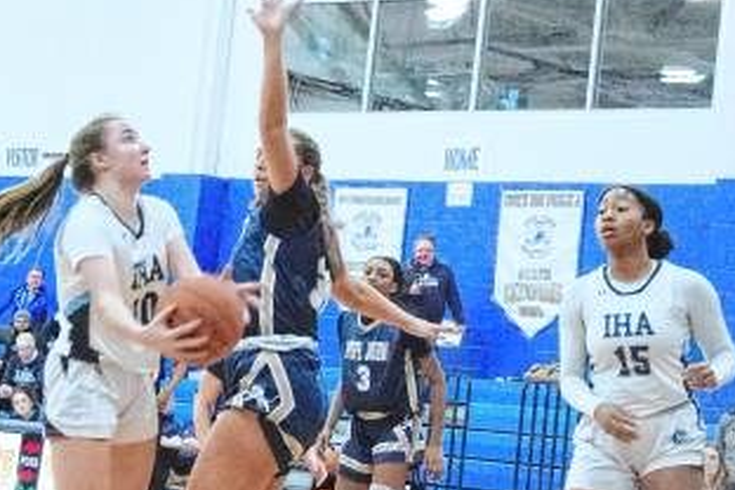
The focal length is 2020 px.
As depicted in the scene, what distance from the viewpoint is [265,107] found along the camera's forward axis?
5.84 meters

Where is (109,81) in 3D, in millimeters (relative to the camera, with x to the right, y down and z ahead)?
(-2673, -1698, 20876)

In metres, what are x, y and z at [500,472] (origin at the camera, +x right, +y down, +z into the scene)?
(1.11, 1.90, 16.99)

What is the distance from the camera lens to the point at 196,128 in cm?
1988

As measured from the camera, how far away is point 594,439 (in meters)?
6.75

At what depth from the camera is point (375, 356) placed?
9825mm

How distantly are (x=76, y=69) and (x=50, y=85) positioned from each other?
0.40m

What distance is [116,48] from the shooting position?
20.9 metres

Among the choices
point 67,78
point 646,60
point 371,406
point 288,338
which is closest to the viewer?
point 288,338

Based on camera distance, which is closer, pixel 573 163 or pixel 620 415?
pixel 620 415

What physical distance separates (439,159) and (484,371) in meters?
2.03

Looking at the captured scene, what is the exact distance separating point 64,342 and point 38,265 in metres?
15.2

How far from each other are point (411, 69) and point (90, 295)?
13107mm

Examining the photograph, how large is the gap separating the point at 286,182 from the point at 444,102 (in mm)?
12617

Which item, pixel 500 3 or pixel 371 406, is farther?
pixel 500 3

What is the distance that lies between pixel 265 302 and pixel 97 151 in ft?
2.28

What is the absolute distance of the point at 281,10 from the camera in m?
6.00

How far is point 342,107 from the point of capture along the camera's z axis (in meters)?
19.3

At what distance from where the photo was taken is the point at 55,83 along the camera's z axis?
2131 centimetres

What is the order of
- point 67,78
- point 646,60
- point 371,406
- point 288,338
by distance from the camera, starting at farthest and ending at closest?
point 67,78 > point 646,60 > point 371,406 > point 288,338

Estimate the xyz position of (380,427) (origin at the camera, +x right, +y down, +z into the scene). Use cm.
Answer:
(6, 87, 973)

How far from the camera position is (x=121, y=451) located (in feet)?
20.0

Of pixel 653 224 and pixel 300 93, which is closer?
pixel 653 224
